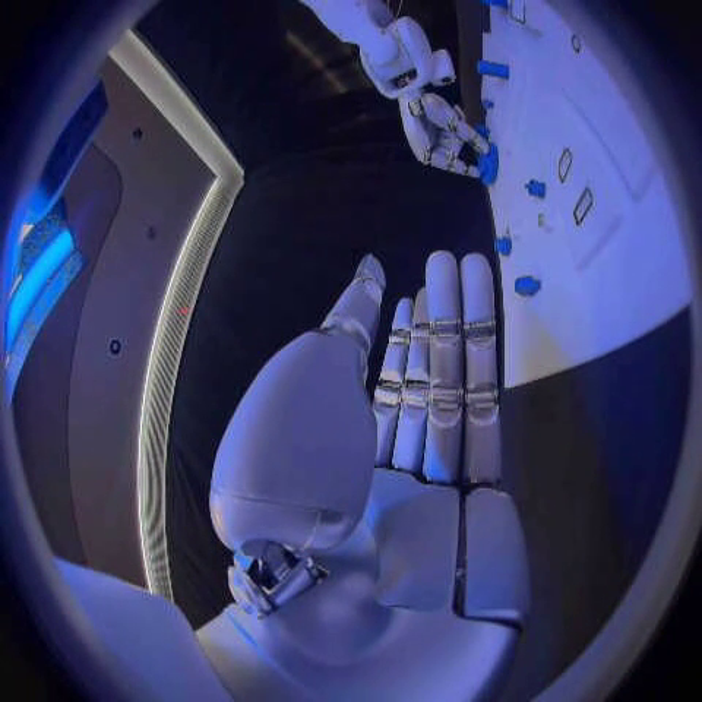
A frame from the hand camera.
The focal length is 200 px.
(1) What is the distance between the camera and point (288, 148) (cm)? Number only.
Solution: 119.4
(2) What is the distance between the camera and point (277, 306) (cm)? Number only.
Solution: 89.8
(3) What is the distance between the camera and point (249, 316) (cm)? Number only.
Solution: 95.6
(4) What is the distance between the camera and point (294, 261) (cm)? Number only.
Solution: 92.7
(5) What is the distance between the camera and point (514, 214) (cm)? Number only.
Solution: 19.1
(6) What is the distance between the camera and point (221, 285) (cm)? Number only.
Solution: 113.7
